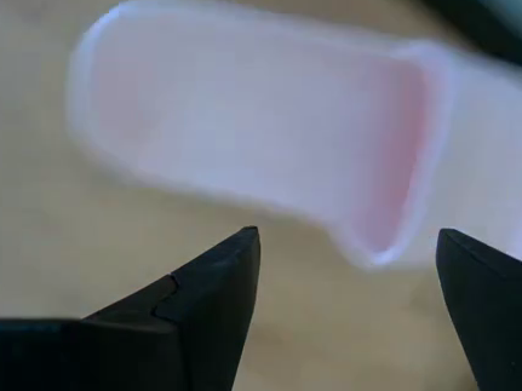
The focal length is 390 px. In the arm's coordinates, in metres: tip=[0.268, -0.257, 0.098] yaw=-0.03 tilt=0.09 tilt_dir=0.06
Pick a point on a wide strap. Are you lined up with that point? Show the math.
Wide strap: pixel (337, 155)
Spot straight below the gripper: (322, 161)
Offset right in the image ≈ 0.007 m
Offset up in the image ≈ 0.002 m
Image right, in the arm's axes = (cos(yaw), sin(yaw)) = (cos(-0.03), sin(-0.03)) = (1.000, -0.030)
Image up, in the arm's axes = (-sin(yaw), cos(yaw)) = (0.030, 1.000)
Move = offset right × image right + offset up × image up = 0.007 × (1.000, -0.030) + 0.002 × (0.030, 1.000) = (0.007, 0.002) m
Target = tip + move = (0.268, -0.257) + (0.007, 0.002) = (0.275, -0.255) m
Length of the move = √(0.007² + 0.002²) = 0.007 m
Lined up (within 0.02 m)? 0.007 < 0.02, so yes
